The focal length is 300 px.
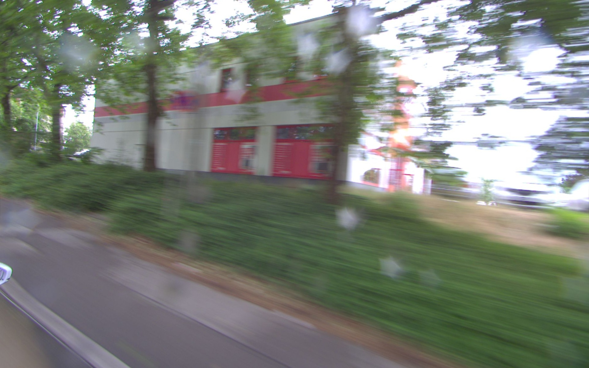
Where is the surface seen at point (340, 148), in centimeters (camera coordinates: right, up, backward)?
(94, 89, -644)

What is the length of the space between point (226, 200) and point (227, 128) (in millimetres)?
11515

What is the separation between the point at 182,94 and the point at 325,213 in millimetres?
3410

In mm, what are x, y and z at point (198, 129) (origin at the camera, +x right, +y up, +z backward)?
(-2097, 1292, -6519)

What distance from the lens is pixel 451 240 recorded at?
5.26 meters

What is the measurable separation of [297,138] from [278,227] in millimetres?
11350

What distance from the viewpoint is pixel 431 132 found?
7.14 m

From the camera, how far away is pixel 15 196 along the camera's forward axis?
350 inches

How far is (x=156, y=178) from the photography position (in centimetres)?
944

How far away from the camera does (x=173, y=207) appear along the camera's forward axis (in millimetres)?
6141

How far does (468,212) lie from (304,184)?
23.4ft

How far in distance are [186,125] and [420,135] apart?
49.2ft

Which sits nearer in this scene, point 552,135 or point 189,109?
point 189,109

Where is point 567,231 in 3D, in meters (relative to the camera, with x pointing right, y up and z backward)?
(7.47, -1.04, -8.33)

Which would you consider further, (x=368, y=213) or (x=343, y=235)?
(x=368, y=213)

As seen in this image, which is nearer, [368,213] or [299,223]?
[299,223]

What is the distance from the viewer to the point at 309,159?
576 inches

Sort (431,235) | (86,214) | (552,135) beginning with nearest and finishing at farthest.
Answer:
(431,235) → (552,135) → (86,214)

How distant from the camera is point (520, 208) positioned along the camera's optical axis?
31.3ft

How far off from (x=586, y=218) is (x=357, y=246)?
7.97 metres

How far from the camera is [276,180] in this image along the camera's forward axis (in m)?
15.4

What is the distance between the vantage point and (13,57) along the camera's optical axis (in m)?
7.99

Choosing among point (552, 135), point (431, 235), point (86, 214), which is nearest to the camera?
point (431, 235)
